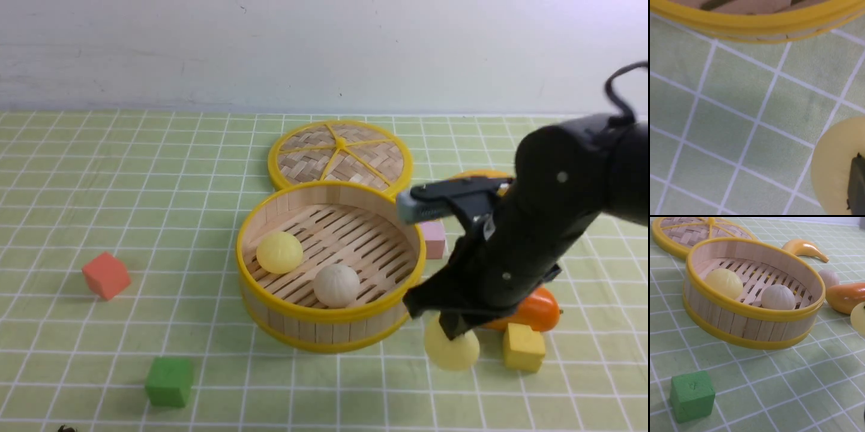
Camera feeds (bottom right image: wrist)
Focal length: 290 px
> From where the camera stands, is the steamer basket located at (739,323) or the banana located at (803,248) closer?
The steamer basket.
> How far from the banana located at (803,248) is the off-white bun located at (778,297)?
318 millimetres.
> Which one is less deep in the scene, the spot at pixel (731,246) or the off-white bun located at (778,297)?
The off-white bun located at (778,297).
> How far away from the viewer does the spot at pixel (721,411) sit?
310 millimetres.
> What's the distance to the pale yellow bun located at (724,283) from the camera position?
405 millimetres.
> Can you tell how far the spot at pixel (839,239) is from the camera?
880 millimetres.
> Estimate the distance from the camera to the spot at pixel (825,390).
368 millimetres.
